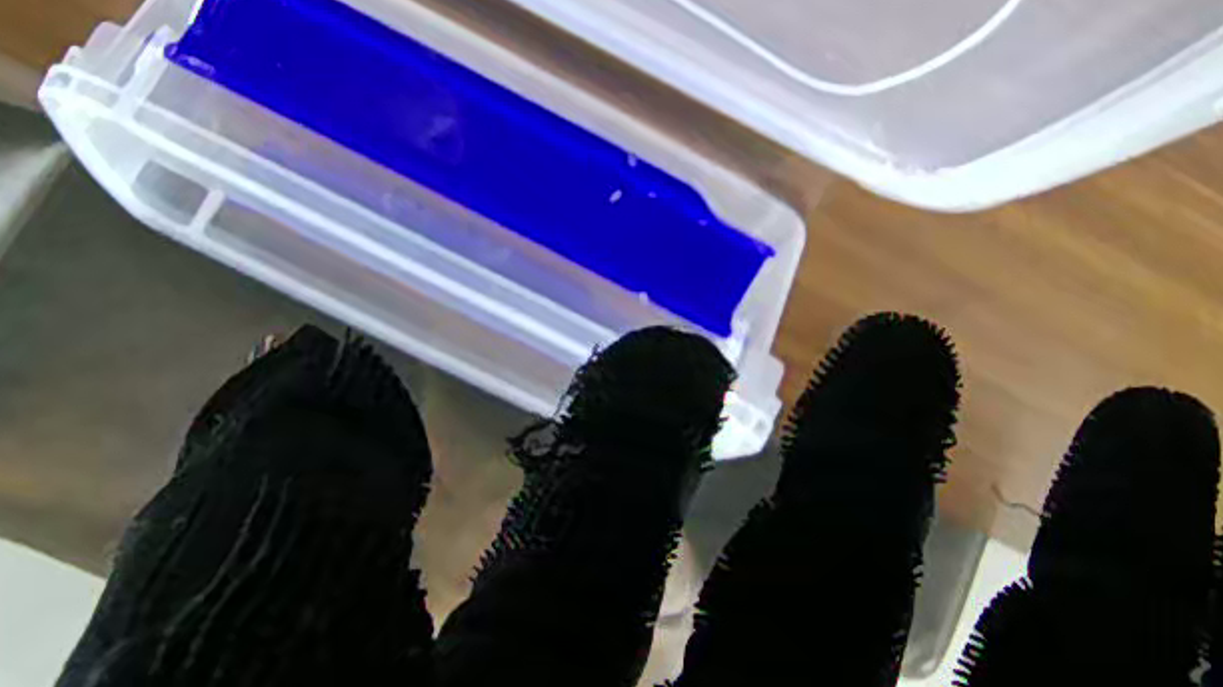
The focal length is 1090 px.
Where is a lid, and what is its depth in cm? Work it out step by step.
Location: (296, 118)
Edge pixels: (107, 24), (778, 363)
Size in the image = √((778 - 107)² + (363 - 24)²) = 752 px
Physical size ≈ 19.4 cm
Distance = focal length × physical size / size in the image = 1090 × 19.4 / 752 = 28.1 cm
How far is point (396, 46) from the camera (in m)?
0.269
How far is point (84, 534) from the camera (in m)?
0.533
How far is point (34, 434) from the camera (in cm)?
53.1
